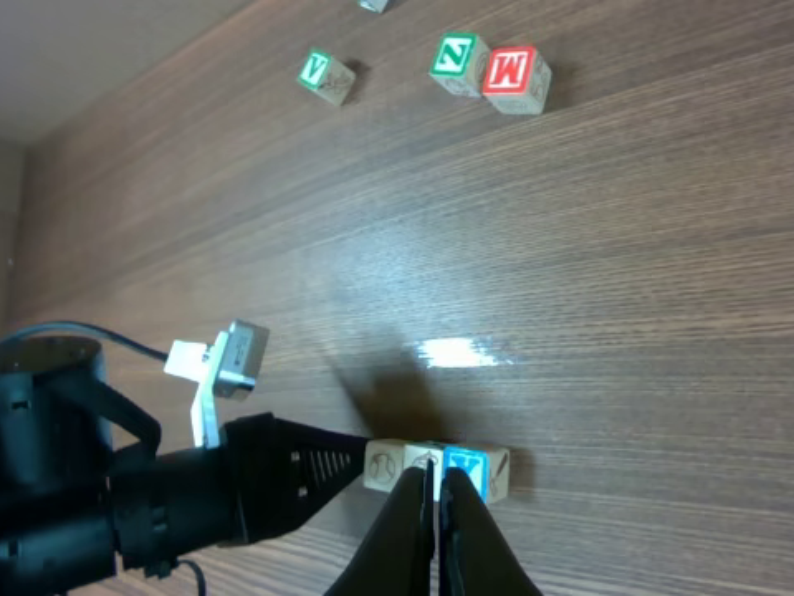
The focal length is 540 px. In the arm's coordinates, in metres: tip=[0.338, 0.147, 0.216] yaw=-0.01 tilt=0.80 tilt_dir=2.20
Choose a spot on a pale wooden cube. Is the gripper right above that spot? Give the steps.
Pale wooden cube: pixel (460, 60)
Where the gripper would land: (659, 431)
Offset right in the image ≈ -0.102 m
Offset up in the image ≈ 0.237 m
Image right, in the arm's axes = (cos(yaw), sin(yaw)) = (cos(-0.01), sin(-0.01)) = (1.000, -0.010)
Image up, in the arm's axes = (-sin(yaw), cos(yaw)) = (0.010, 1.000)
Move = offset right × image right + offset up × image up = -0.102 × (1.000, -0.010) + 0.237 × (0.010, 1.000) = (-0.100, 0.238) m
Goal = tip + move = (0.338, 0.147) + (-0.100, 0.238) = (0.238, 0.385) m
Length of the move = √((-0.100)² + 0.238²) = 0.258 m
Lined up (within 0.02 m)? 0.258 ≥ 0.02, so no
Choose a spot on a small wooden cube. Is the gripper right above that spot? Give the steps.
Small wooden cube: pixel (518, 72)
Where the gripper would land: (659, 431)
Offset right in the image ≈ -0.061 m
Offset up in the image ≈ 0.214 m
Image right, in the arm's axes = (cos(yaw), sin(yaw)) = (cos(-0.01), sin(-0.01)) = (1.000, -0.010)
Image up, in the arm's axes = (-sin(yaw), cos(yaw)) = (0.010, 1.000)
Move = offset right × image right + offset up × image up = -0.061 × (1.000, -0.010) + 0.214 × (0.010, 1.000) = (-0.059, 0.215) m
Goal = tip + move = (0.338, 0.147) + (-0.059, 0.215) = (0.279, 0.362) m
Length of the move = √((-0.059)² + 0.215²) = 0.223 m
Lined up (within 0.02 m)? 0.223 ≥ 0.02, so no
